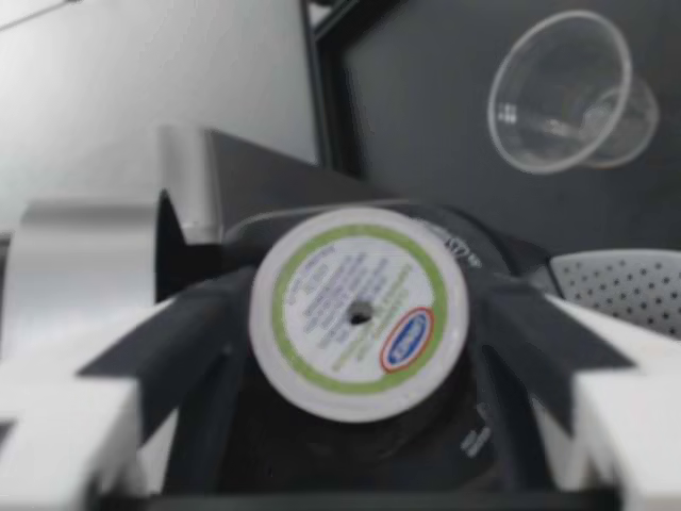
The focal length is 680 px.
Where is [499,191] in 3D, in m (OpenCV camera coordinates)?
(0.101, -0.045, 0.500)

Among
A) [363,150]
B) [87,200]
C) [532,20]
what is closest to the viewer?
[87,200]

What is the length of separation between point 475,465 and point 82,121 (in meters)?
0.487

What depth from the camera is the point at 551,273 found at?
1.386 ft

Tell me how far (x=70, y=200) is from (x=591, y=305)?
1.030 ft

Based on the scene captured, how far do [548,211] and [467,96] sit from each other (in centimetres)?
12.6

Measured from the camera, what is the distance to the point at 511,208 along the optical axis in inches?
19.31

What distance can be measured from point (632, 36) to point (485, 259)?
0.309 meters

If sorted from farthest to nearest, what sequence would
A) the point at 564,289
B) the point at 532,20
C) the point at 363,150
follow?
the point at 363,150 → the point at 532,20 → the point at 564,289

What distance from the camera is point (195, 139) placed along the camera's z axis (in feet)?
0.934

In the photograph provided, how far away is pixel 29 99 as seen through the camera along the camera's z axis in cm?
53.4

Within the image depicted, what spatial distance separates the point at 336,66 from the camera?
678 mm

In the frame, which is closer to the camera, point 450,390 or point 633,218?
point 450,390

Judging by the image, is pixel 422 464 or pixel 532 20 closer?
pixel 422 464

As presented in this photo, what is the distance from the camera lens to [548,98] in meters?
0.439

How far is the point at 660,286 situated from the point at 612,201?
3.13 inches

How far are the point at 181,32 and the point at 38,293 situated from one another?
0.535 metres

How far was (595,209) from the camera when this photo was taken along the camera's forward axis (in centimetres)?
43.9

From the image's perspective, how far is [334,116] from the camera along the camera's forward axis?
2.211ft

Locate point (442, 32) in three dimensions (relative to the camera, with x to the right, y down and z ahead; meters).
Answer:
(0.067, -0.183, 0.565)

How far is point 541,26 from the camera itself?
1.329ft

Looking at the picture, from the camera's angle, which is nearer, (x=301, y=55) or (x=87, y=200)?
(x=87, y=200)

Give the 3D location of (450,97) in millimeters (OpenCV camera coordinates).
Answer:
(72, -125, 550)
